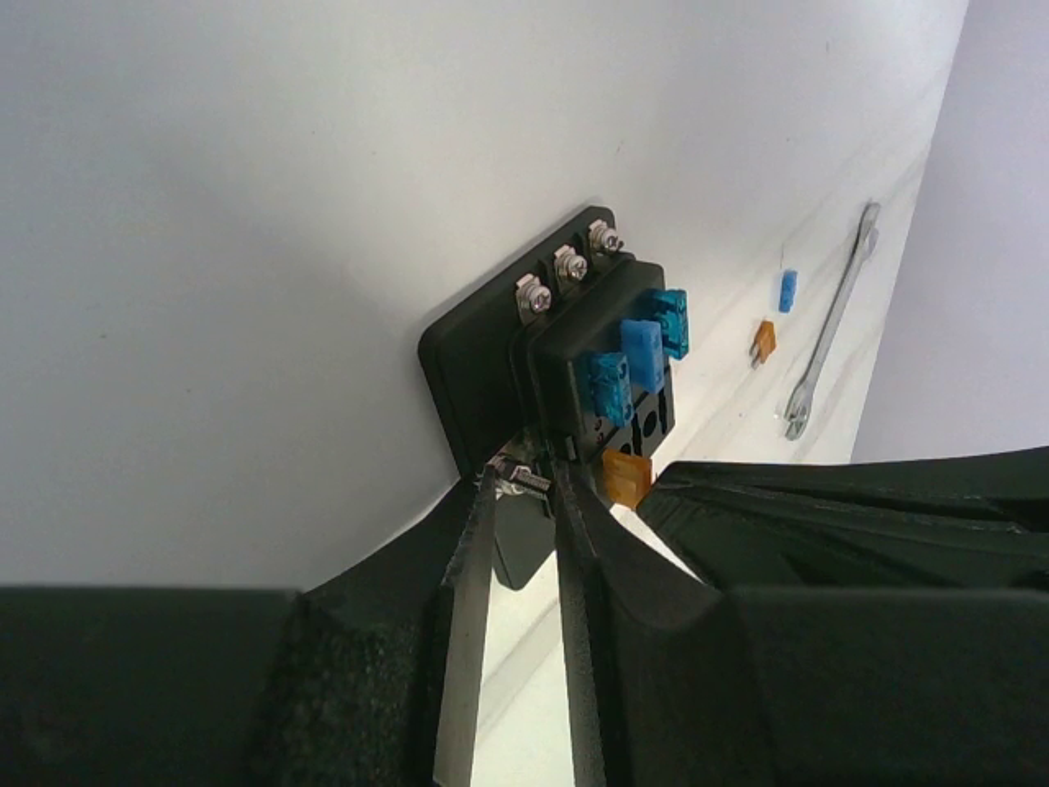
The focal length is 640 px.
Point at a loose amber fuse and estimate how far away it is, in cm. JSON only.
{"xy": [762, 341], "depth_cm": 30.4}
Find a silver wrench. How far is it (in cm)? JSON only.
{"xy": [826, 330], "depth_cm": 41.0}
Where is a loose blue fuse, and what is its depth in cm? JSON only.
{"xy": [787, 289], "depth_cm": 31.4}
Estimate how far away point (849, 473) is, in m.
0.140
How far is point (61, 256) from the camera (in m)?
0.077
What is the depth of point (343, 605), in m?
0.072
